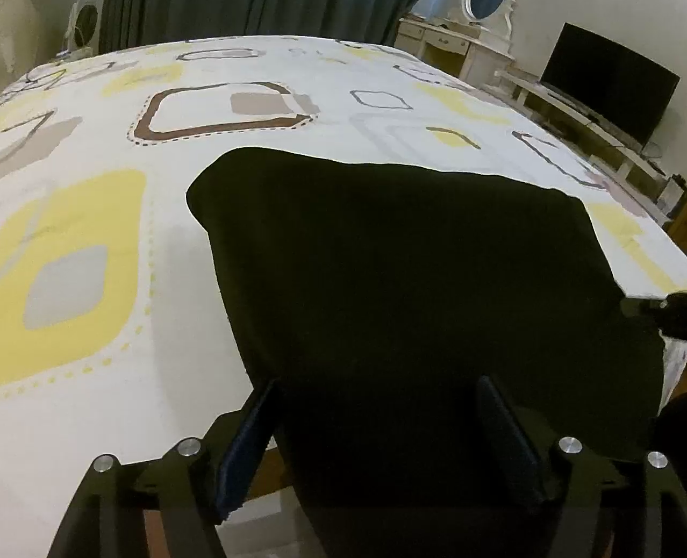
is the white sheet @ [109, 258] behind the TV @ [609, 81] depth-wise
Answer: Nope.
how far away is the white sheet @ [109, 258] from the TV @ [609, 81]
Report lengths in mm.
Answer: Around 2199 mm.
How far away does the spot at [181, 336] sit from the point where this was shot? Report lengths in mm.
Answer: Around 159 mm.
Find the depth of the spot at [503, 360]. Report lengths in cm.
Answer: Around 14.7 cm.
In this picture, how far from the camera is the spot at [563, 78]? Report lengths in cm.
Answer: Around 144.1 cm.
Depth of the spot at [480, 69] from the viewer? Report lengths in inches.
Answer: Around 75.5 in.
